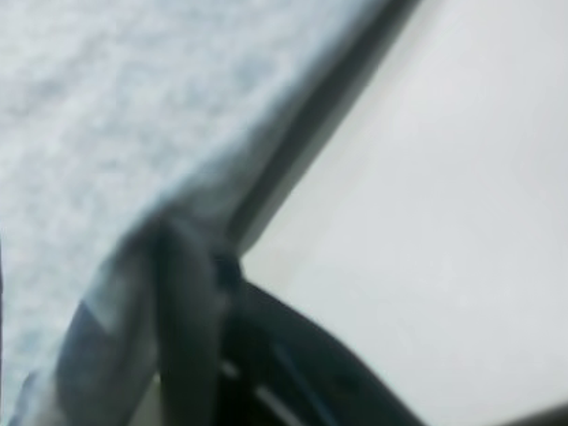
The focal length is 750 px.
- What is the distance between the spot at 320,129 and the spot at 306,47, measured point to point in cm? Leave out the unit.
= 1.5
- What's the distance to the spot at 56,26 from the camera position in cm? Leave out the unit.
= 17.7
- Work out how far the spot at 415,178 is from the camera's viewpoint. [cm] Leave out the unit.
= 13.6
- Depth of the spot at 280,141 from the viewer in cm? Leave out the unit.
= 14.5
- How far does the camera sit from the spot at 320,129 in cm? Leave out the unit.
= 14.7
- Measure the straight-line distance from the spot at 280,141 to the spot at 290,287. [cm] Leave out the unit.
= 2.8
- Tell me the distance between the camera and the spot at 545,34. [cm] Leave out the unit.
= 13.6
